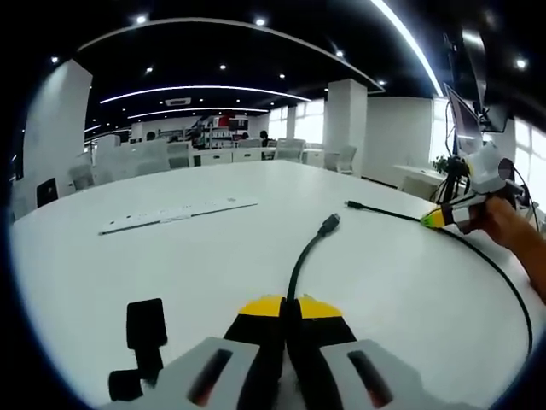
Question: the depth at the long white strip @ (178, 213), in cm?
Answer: Around 26.1 centimetres.

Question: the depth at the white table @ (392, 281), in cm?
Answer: Around 14.1 centimetres.

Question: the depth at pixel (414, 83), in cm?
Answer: Around 251.8 centimetres.

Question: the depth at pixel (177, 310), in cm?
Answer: Around 10.2 centimetres.

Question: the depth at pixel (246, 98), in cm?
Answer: Around 543.4 centimetres.

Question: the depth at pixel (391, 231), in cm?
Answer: Around 23.7 centimetres.

